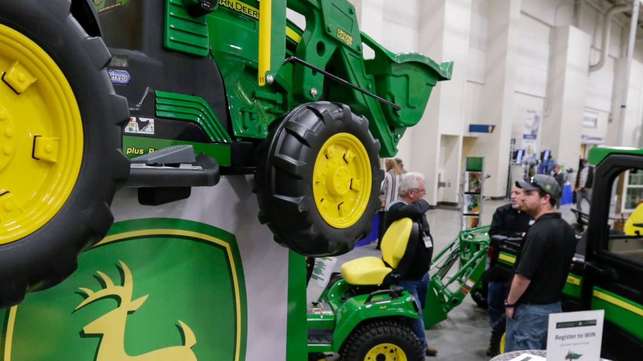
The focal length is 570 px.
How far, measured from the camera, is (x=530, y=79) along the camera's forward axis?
68.1 feet

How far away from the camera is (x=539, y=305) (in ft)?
13.2

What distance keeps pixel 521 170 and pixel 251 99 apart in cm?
1629

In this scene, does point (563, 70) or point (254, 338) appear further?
point (563, 70)

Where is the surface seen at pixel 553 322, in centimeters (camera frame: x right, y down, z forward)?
(92, 58, 234)

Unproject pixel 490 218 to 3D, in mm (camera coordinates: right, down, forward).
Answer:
(4434, 1068, 15616)

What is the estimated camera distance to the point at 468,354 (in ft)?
18.8

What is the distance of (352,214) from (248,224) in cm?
28

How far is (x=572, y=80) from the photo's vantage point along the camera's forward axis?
73.9 ft

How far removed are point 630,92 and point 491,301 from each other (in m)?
27.5

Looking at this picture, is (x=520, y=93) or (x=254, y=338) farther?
(x=520, y=93)

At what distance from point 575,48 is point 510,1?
19.0ft

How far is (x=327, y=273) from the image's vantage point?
197 inches

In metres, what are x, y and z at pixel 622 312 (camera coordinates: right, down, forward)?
(2.05, 0.93, 4.04)

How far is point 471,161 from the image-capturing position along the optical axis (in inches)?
409

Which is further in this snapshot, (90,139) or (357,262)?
(357,262)

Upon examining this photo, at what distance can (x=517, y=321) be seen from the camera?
416cm

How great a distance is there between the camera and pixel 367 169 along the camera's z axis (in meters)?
1.57

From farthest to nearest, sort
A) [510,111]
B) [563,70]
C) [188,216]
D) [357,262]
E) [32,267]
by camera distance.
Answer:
[563,70]
[510,111]
[357,262]
[188,216]
[32,267]

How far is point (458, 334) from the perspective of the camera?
6402 mm

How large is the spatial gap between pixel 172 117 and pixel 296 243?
0.41 meters

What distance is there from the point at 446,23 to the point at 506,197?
5353mm

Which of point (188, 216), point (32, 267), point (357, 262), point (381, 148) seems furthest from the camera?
point (357, 262)
